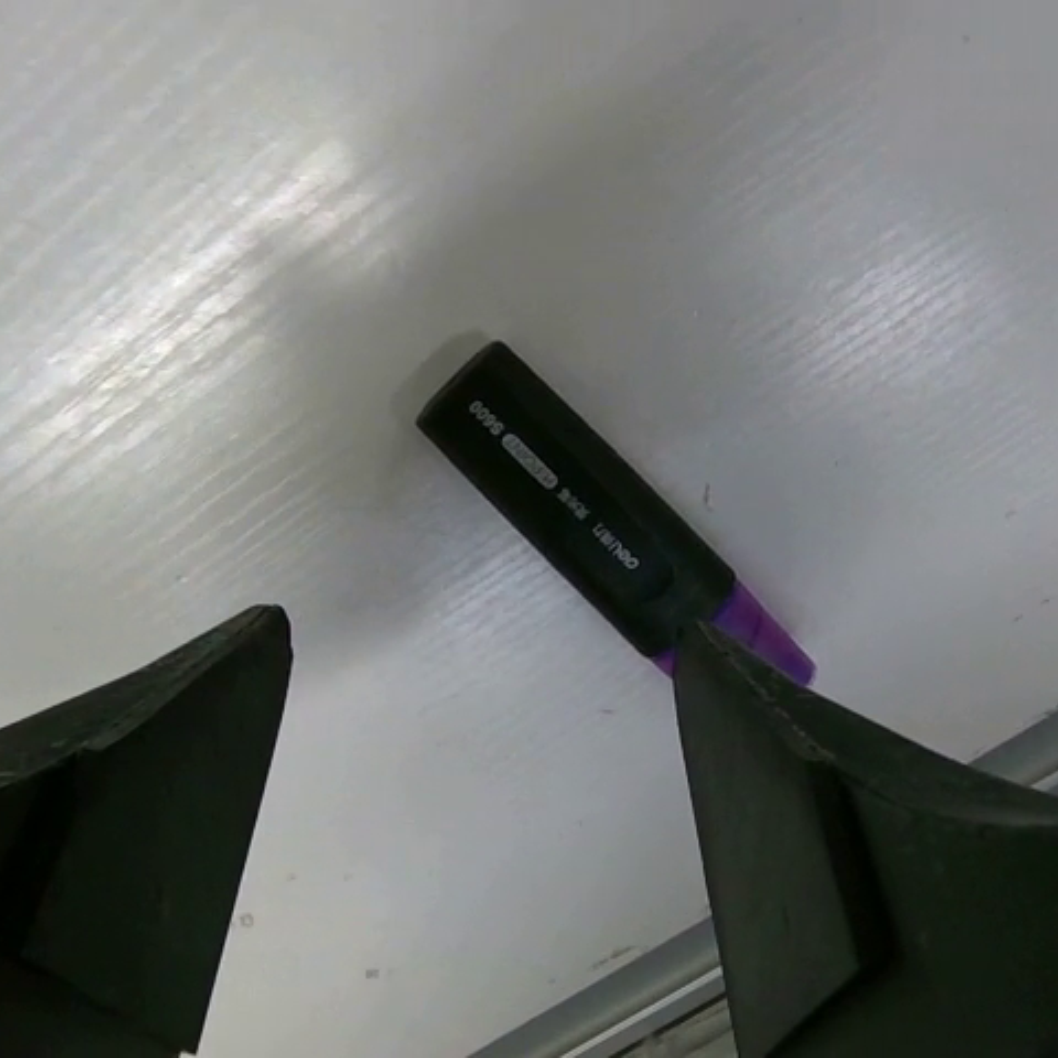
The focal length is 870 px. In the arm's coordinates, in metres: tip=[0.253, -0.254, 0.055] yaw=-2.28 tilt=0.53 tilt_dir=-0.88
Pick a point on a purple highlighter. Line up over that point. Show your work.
Purple highlighter: pixel (534, 457)
Going straight down, the gripper lands at: (465, 542)
Error right in the picture: about 0.013 m
Error up in the picture: about 0.023 m
Picture right, in the arm's axes = (cos(yaw), sin(yaw)) = (cos(-2.28), sin(-2.28)) = (-0.651, -0.759)
Picture up, in the arm's axes = (-sin(yaw), cos(yaw)) = (0.759, -0.651)
Move = error right * picture right + error up * picture up = 0.013 * (-0.651, -0.759) + 0.023 * (0.759, -0.651) = (0.009, -0.025) m
Target = tip + move = (0.253, -0.254) + (0.009, -0.025) = (0.262, -0.279) m
Distance to move = sqrt(0.009^2 + (-0.025)^2) = 0.027 m
Lined up before moving (within 0.02 m)? 0.027 >= 0.02, so no
